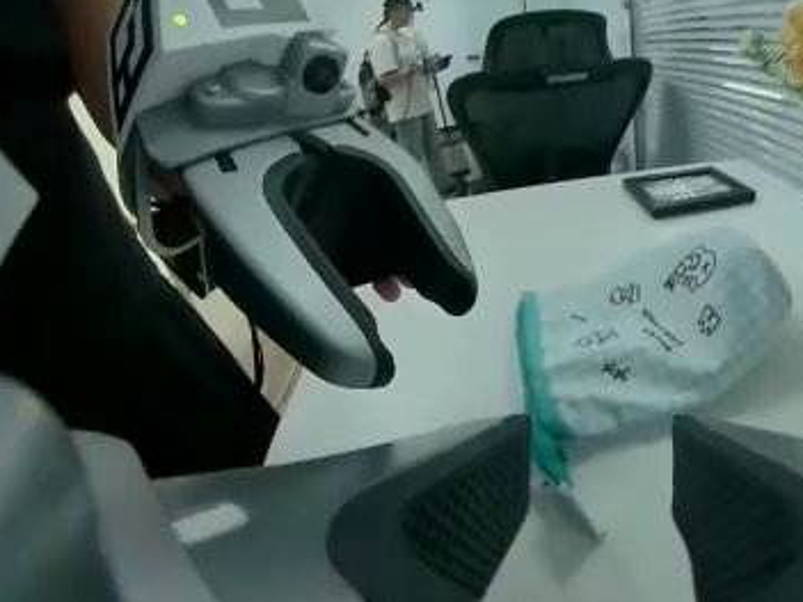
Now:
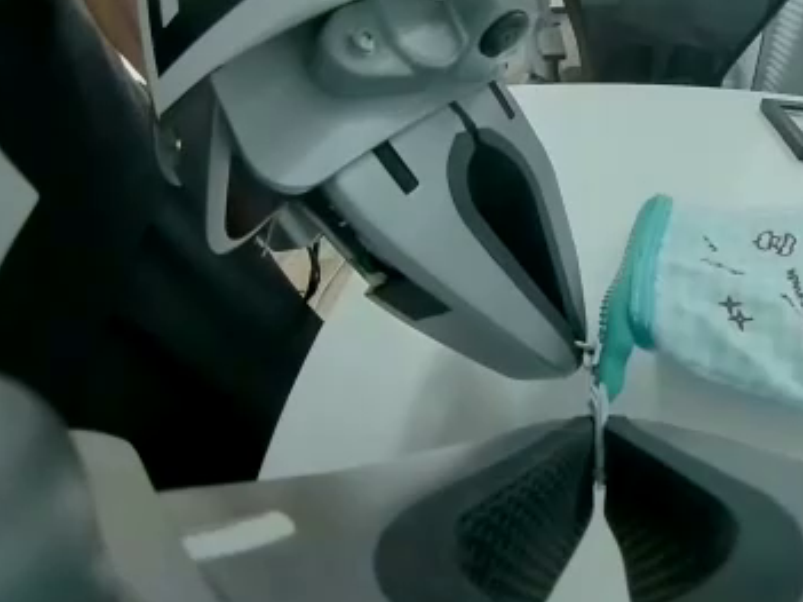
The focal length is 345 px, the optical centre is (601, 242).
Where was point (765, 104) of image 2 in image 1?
[626, 182]
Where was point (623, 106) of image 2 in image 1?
[512, 210]
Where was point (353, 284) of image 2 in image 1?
[305, 384]
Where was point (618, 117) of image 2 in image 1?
[508, 220]
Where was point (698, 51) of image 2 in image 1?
[581, 149]
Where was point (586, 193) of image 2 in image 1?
[485, 283]
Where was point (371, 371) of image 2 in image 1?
[329, 443]
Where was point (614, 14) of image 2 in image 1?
[504, 132]
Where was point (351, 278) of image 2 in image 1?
[302, 379]
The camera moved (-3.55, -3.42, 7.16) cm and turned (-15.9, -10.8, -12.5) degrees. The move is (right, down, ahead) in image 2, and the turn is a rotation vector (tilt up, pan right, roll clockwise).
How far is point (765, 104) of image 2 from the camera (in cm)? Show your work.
Same point in image 1: (626, 182)
Lens distortion: too large to triangulate
Depth ≈ 38.1 cm
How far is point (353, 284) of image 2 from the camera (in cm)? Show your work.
Same point in image 1: (305, 384)
Lens distortion: too large to triangulate
Depth ≈ 21.3 cm
